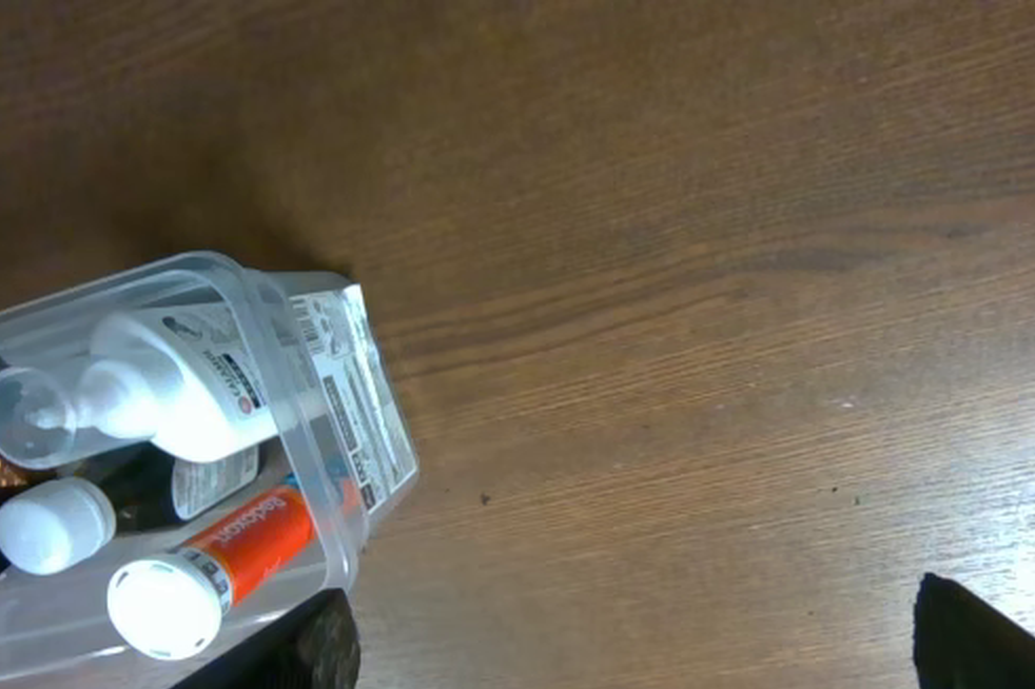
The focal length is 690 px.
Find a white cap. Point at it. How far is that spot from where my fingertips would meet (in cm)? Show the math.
Where the fingertips would meet: pixel (605, 628), depth ≈ 9.5 cm
White cap: pixel (57, 519), depth ≈ 23.1 cm
Ahead = object depth − fingertip depth = 23.1 − 9.5 = 13.6 cm
Right of the fingertips ≈ -18.7 cm
Down from the fingertips ≈ 1.4 cm
Distance = √(ahead² + right² + down²) = √(13.6² + (-18.7)² + 1.4²) = 23.2 cm
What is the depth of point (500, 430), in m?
0.328
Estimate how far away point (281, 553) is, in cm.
24.2
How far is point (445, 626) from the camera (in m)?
0.353
